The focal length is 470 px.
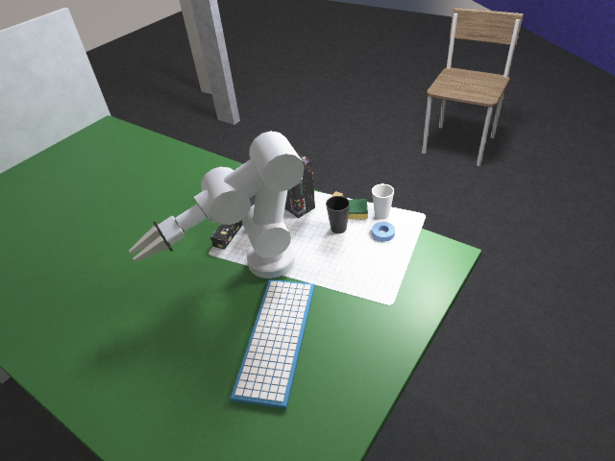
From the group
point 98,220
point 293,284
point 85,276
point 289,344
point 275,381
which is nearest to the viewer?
point 275,381

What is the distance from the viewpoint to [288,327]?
1.170 meters

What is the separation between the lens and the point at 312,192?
1486 millimetres

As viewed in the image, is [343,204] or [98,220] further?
[98,220]

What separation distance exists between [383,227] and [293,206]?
29.2 centimetres

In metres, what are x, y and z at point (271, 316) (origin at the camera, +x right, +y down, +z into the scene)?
(-0.093, 0.221, 1.200)

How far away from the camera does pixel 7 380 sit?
7.120ft

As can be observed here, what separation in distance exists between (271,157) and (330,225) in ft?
1.354

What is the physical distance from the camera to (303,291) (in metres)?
1.254

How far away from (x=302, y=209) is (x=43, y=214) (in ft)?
2.980

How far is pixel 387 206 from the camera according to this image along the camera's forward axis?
4.695ft

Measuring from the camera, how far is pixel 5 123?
5.869ft

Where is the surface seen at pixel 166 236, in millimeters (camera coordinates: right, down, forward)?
(-353, 16, 1168)

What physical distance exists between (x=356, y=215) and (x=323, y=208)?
123mm

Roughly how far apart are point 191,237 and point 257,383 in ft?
1.908

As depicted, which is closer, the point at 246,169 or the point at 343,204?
the point at 246,169

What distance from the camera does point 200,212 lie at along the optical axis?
1186 millimetres

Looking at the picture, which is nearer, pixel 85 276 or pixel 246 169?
pixel 246 169

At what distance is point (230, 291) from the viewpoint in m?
1.296

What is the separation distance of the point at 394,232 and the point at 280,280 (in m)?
0.375

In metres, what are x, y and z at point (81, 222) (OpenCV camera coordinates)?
(-0.763, -0.028, 1.572)

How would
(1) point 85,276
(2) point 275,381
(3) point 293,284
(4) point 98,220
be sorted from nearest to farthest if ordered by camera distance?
(2) point 275,381 < (3) point 293,284 < (1) point 85,276 < (4) point 98,220

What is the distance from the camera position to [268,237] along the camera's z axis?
1225 mm
